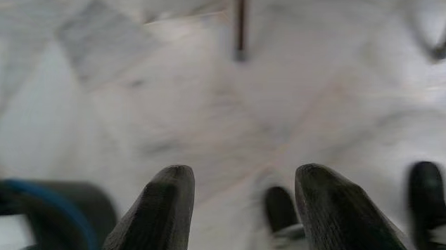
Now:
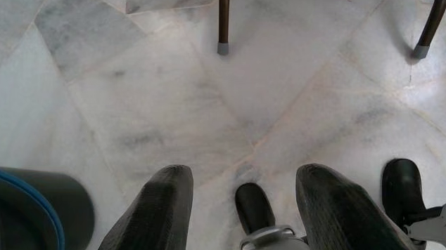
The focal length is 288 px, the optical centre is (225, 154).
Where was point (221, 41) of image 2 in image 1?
[239, 48]
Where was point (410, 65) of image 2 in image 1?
[433, 66]
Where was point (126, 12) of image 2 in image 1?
[143, 22]
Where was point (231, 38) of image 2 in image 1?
[249, 44]
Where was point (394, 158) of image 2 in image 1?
[417, 161]
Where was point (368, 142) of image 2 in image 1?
[391, 145]
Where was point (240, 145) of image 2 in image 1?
[261, 150]
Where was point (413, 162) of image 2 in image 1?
[436, 165]
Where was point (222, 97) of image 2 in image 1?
[241, 103]
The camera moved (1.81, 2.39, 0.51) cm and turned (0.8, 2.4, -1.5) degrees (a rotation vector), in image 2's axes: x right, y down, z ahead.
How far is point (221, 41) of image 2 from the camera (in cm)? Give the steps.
In image 1: (239, 48)
Lens distortion: small
Corrected for the turn = (239, 48) rotated by (-0.8, -2.4, 1.5) degrees = (230, 53)
Disparity in y = 53 - 41 = 12 px
Pixels from centre = 53 - 154 = -101 px
Depth = (focal length * move down - pixels from centre * move ahead) / disparity = (288 * 2.39 - (-101) * 0.51) / 12 = (688.32 - (-51.51)) / 12 = 739.83 / 12 = 61.7 cm
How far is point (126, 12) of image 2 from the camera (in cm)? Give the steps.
In image 1: (143, 22)
Lens distortion: small
Corrected for the turn = (143, 22) rotated by (-0.8, -2.4, 1.5) degrees = (134, 23)
Disparity in y = 23 - 12 = 11 px
Pixels from centre = 23 - 154 = -131 px
Depth = (focal length * move down - pixels from centre * move ahead) / disparity = (288 * 2.39 - (-131) * 0.51) / 11 = (688.32 - (-66.81)) / 11 = 755.13 / 11 = 68.6 cm
